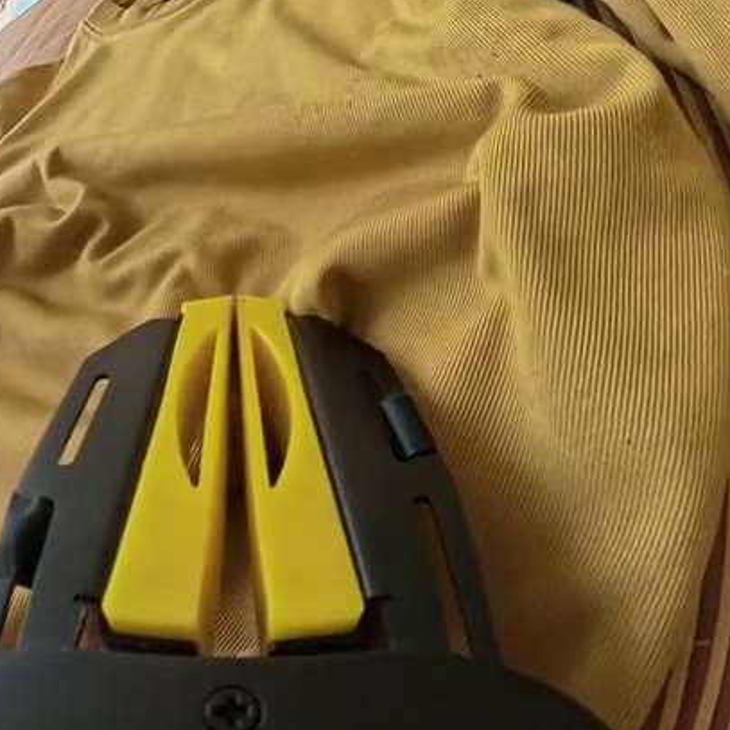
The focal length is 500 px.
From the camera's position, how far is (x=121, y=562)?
0.061 metres

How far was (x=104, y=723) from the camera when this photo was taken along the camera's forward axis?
40mm

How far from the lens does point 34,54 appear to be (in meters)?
0.577

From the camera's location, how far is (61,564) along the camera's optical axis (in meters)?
0.058

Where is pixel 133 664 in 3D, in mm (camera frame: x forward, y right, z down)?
(46, -23, 34)

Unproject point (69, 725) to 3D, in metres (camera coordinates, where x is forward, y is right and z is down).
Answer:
(0.039, -0.028, 0.039)

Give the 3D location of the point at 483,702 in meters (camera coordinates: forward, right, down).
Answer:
(0.052, 0.016, 0.039)

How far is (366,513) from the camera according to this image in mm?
76

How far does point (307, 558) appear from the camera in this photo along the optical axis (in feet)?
0.227

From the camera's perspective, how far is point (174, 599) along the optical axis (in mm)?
60

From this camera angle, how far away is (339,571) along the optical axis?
0.069 metres

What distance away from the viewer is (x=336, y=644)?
0.063m
